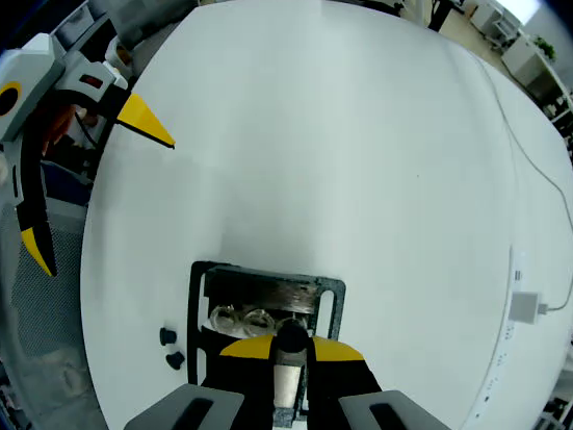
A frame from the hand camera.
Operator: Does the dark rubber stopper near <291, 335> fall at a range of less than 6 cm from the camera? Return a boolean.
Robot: False
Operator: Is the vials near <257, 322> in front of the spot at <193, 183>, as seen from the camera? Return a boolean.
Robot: True
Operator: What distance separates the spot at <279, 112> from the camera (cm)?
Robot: I'd say 21.3 cm.
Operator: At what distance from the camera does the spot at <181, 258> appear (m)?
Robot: I'd say 0.185 m.
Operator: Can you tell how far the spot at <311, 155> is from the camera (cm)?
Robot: Around 20.3 cm.
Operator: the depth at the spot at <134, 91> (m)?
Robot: The spot at <134, 91> sits about 0.234 m away.
